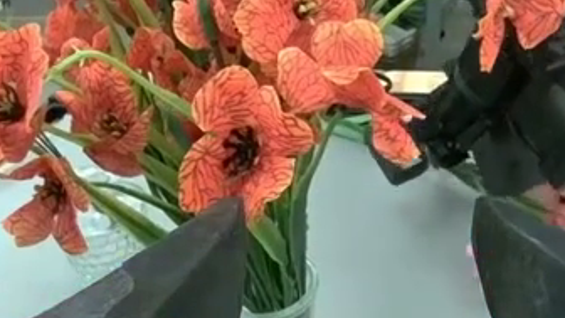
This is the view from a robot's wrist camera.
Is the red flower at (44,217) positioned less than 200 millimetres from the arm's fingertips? yes
